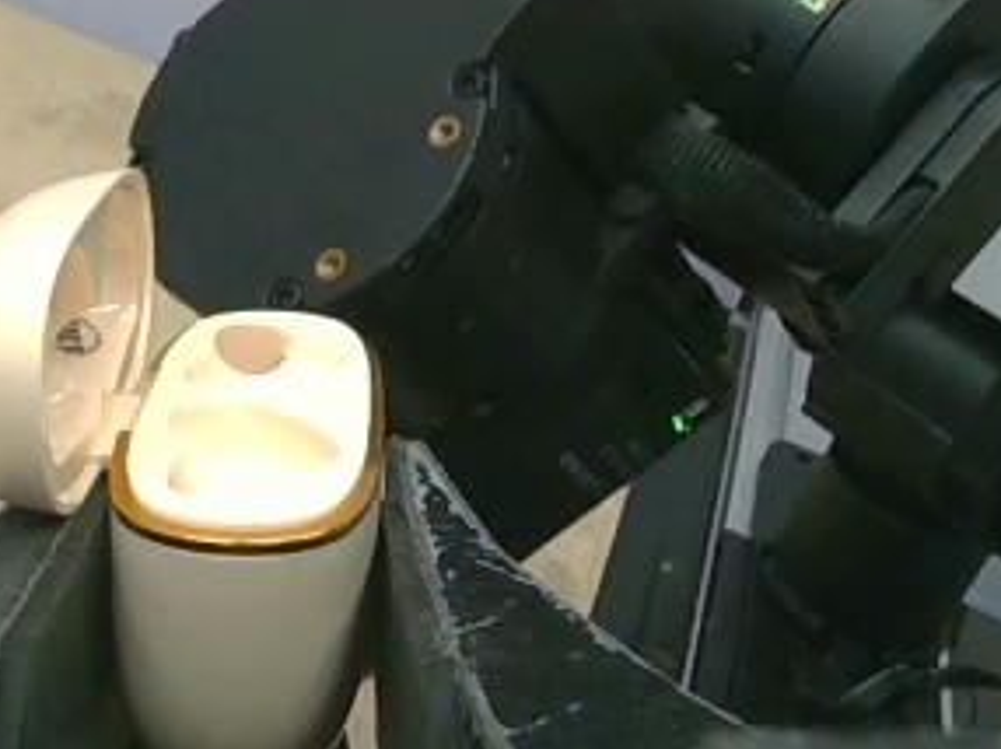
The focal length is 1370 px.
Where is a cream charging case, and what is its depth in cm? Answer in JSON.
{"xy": [250, 449], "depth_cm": 11.4}
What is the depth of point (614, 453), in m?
0.234
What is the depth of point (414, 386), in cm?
19.3
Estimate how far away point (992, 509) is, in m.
0.414
